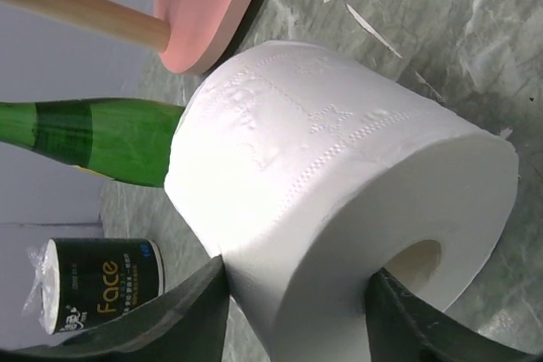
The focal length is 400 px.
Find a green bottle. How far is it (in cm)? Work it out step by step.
Location: (114, 138)
Endpoints: (78, 166), (90, 100)
Size in the image = sqrt((90 - 78)^2 + (166 - 100)^2) = 67 px
Real size: about 4.8 cm
Distance = focal length * real size / size in the image = 400 * 4.8 / 67 = 28.7 cm
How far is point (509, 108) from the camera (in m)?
0.17
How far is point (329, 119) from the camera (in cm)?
12.2
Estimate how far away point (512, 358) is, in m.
0.07
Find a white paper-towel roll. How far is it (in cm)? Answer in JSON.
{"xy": [314, 168], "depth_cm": 11.3}
